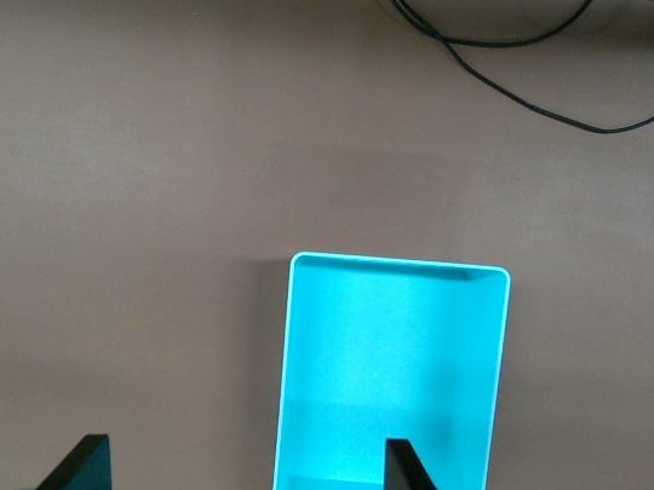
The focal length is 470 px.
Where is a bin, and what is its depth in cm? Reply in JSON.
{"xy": [290, 384], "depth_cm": 62.2}
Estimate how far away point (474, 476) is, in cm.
55.7
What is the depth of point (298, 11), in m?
0.583
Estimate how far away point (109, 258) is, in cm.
61.8
